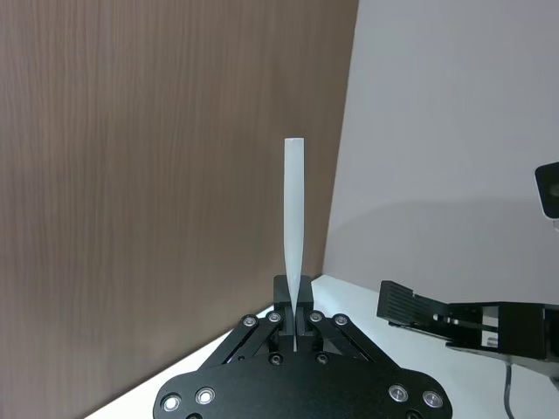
Depth ordering question: the spot at pixel (377,285) in front of the spot at pixel (486,161) relative to the camera? Yes or no?
=> No
The spot at pixel (228,331) vs the spot at pixel (320,173): is the first one nearer the camera? Yes or no?
=> Yes
the depth at the spot at pixel (537,271)? Measure in mm. Roughly is fine. Number only.
=> 614
How far away does the spot at pixel (47,385) sit from the point where this was shot? Measure in mm. Roughly is fine. Number only.
=> 338
